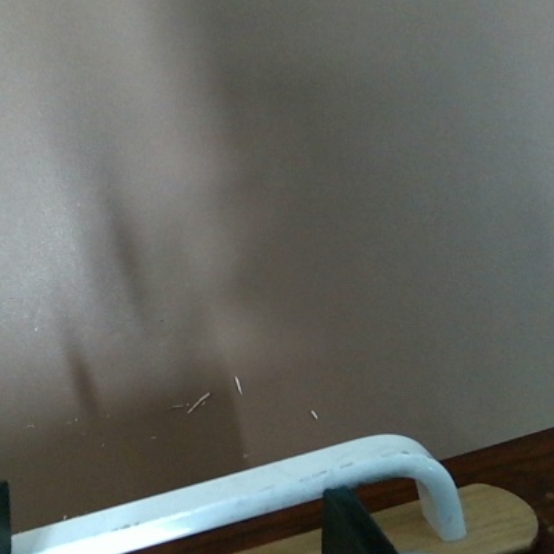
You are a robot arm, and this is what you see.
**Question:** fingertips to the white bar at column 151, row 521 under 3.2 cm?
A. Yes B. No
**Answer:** A.

